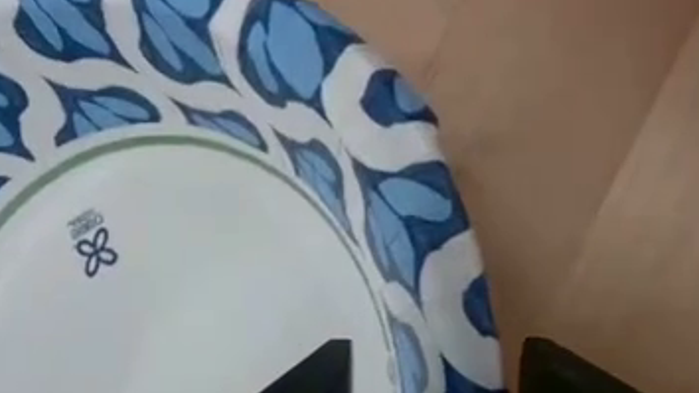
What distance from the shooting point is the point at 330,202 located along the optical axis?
0.129 m

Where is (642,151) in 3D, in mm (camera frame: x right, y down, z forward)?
(61, -9, 130)

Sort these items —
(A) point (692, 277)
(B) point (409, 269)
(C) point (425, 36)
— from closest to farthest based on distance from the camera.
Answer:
(B) point (409, 269) → (A) point (692, 277) → (C) point (425, 36)

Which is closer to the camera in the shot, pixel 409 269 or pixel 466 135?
pixel 409 269

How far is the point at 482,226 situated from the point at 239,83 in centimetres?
5.9

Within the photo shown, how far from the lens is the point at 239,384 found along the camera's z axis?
145 mm

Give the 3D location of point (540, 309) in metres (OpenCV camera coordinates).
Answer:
(0.040, 0.024, 0.130)

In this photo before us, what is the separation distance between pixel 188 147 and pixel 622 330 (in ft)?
0.337

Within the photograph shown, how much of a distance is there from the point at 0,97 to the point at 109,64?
0.096 feet

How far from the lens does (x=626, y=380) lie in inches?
4.83

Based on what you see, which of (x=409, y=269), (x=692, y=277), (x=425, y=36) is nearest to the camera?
(x=409, y=269)

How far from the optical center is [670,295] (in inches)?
4.85

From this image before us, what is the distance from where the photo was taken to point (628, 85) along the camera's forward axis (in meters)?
0.134

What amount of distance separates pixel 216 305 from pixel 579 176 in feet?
0.285

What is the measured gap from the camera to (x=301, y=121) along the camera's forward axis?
0.111 meters

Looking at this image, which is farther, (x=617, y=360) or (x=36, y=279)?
(x=36, y=279)

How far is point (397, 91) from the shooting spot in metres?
0.097

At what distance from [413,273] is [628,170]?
65 millimetres

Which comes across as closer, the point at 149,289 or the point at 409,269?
the point at 409,269

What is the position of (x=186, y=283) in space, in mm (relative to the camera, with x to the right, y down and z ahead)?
(-39, 21, 154)

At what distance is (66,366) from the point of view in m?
0.158

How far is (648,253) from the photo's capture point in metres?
0.126
